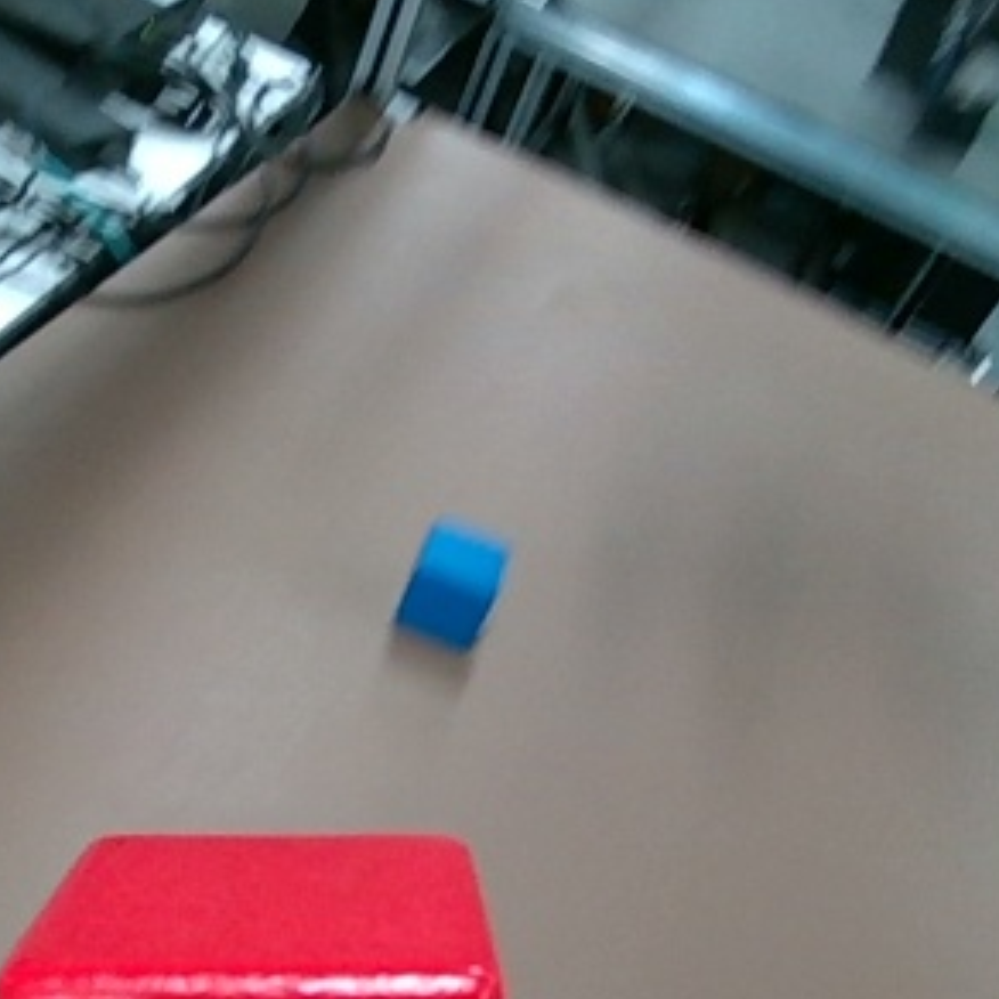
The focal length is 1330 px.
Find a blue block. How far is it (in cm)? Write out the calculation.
Location: (453, 590)
Edge pixels: (433, 636), (475, 531)
Span in the image = sqrt((475 - 433)**2 + (636 - 531)**2) = 113 px
Real span ~ 6.7 cm
Distance = focal length * real span / span in the image = 1330 * 6.7 / 113 = 78.9 cm
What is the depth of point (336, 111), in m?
1.354
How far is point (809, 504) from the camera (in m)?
1.075
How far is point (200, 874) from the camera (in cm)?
15.8
